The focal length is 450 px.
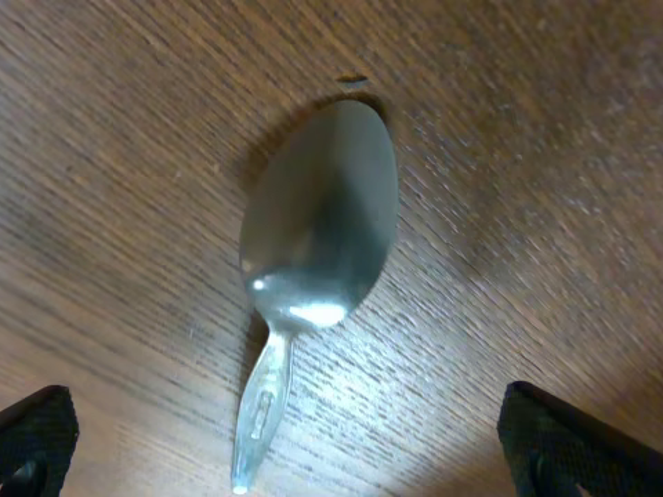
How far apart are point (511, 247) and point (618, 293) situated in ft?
0.103

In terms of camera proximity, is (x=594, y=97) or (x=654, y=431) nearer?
(x=594, y=97)

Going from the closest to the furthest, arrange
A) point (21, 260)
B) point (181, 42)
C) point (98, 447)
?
point (181, 42), point (21, 260), point (98, 447)

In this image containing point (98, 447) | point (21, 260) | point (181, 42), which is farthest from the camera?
point (98, 447)

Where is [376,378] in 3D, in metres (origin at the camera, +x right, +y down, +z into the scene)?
(0.012, 0.036, 0.124)

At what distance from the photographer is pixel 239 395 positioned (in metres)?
0.125

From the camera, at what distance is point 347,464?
0.145 metres

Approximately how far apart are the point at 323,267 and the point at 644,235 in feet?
0.241

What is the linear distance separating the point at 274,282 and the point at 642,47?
77 millimetres

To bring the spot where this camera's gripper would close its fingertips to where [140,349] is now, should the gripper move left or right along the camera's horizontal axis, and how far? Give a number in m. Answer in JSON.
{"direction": "left", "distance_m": 0.040}

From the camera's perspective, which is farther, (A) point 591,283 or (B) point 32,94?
(A) point 591,283

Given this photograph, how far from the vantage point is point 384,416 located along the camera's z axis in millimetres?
133

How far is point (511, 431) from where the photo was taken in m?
0.096

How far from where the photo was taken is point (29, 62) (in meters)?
0.075

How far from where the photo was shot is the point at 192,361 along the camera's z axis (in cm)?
11.6

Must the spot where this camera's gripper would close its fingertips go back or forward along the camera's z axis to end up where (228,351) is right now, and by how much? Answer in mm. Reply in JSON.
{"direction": "forward", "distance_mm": 21}

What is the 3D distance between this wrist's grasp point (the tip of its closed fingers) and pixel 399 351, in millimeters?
37

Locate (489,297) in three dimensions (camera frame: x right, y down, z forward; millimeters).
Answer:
(38, 12, 111)

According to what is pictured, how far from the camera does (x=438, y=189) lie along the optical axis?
95 millimetres

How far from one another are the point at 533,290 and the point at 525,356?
22mm

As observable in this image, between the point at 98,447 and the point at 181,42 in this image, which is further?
the point at 98,447

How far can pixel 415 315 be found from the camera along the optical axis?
4.43 inches

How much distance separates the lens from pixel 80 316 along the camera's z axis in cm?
10.6

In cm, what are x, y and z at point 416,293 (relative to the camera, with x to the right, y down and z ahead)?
(2.0, 1.1, 10.9)

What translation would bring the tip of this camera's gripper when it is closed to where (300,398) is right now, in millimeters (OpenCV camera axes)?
(1, 8, 32)

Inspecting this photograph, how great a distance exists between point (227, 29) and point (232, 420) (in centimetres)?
10.5

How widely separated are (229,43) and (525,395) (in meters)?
0.086
